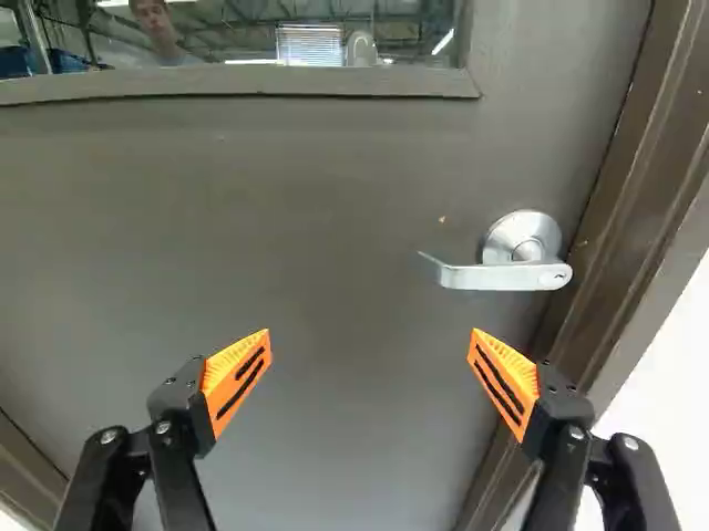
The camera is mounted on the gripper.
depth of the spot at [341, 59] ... 9 inches.
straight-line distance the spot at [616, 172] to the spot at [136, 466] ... 16 inches.
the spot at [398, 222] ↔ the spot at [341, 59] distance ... 6 inches.
